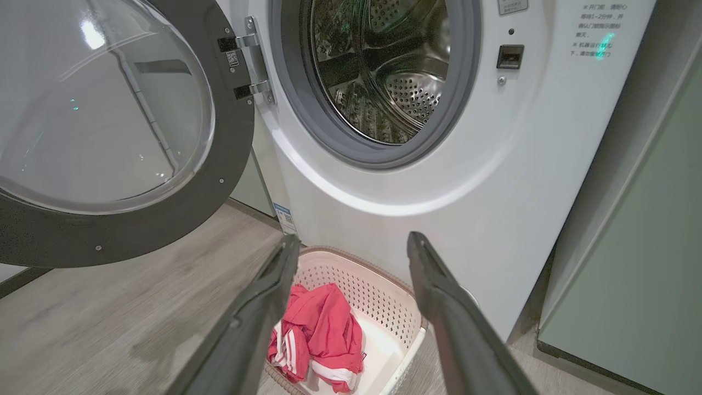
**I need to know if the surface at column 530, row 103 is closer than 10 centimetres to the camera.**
nope

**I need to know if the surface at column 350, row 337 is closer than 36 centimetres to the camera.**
nope

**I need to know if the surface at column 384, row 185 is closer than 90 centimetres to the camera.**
yep

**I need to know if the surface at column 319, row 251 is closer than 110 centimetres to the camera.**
yep

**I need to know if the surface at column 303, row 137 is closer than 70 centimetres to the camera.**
yep

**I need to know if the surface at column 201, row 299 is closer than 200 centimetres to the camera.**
yep

